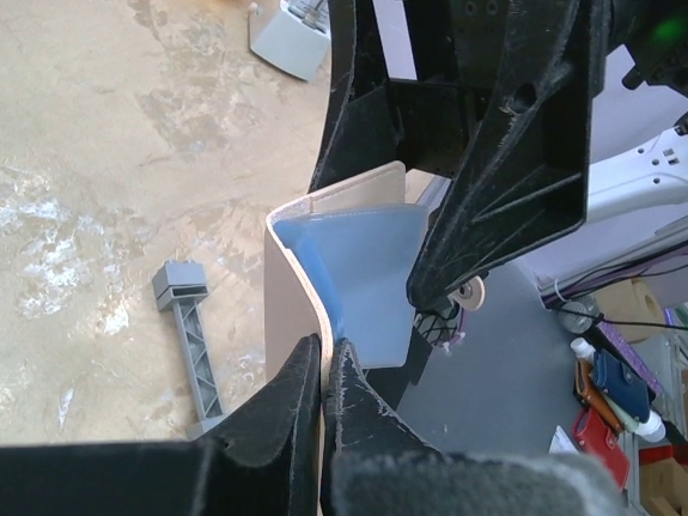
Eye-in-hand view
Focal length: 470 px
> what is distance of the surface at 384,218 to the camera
approximately 19.3 centimeters
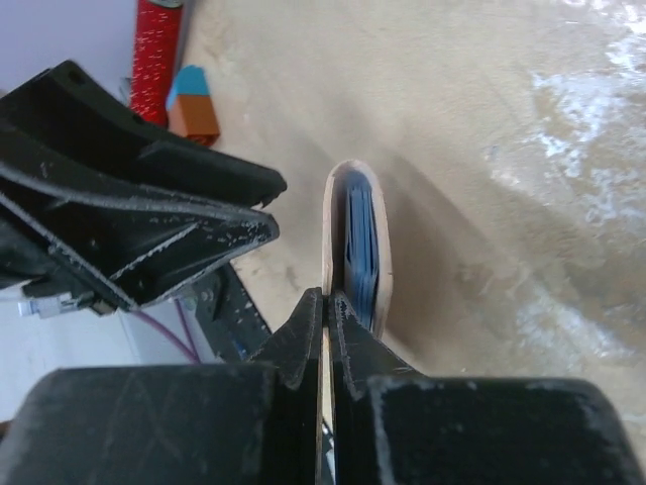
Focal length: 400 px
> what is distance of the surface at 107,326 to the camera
approximately 257.4 centimeters
